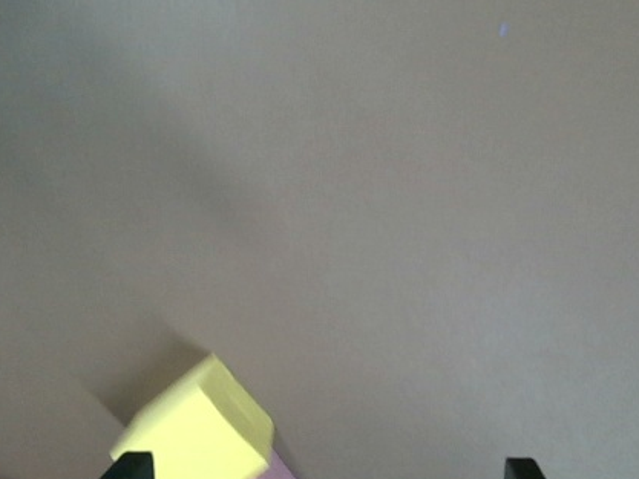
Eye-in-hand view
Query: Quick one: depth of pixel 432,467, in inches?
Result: Approximately 15.7 in
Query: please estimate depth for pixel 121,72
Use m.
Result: Approximately 0.370 m
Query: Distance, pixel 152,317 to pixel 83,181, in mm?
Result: Approximately 93 mm
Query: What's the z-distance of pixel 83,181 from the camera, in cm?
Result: Approximately 37.5 cm
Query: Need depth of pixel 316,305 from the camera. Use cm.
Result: Approximately 38.7 cm
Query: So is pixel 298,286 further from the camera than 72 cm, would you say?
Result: No
